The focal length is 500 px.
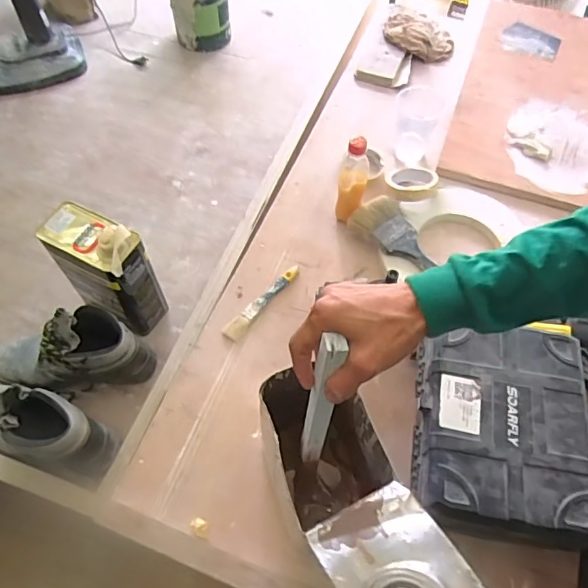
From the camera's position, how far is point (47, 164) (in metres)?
1.229

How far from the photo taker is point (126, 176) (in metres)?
1.228

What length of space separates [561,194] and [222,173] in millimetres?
752

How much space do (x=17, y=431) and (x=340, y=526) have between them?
0.577 metres

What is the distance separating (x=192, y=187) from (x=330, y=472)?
787 millimetres

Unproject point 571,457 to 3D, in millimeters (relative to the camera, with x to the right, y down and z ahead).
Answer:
(328, 193, 586)

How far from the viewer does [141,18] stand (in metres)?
1.558

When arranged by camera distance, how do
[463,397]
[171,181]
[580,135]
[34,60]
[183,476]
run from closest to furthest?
[463,397] → [183,476] → [580,135] → [171,181] → [34,60]

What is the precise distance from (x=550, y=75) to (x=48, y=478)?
1285mm

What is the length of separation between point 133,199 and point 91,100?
404 mm

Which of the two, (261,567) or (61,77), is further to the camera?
(61,77)

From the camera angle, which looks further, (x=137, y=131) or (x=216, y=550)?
(x=137, y=131)

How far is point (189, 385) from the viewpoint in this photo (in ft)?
2.536

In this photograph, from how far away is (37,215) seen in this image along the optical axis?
3.806 feet

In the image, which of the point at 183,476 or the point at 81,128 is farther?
the point at 81,128

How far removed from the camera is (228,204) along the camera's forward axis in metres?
1.193

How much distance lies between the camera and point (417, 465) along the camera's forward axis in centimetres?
62.7

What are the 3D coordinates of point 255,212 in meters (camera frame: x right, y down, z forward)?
(-0.086, -0.184, 1.118)

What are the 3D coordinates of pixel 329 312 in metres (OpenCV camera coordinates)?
(0.028, 0.014, 0.391)

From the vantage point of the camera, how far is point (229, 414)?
741 millimetres

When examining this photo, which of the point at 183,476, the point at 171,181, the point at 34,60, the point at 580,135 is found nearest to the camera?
the point at 183,476

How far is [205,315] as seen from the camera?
3.212 feet

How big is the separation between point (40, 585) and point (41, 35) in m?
1.397
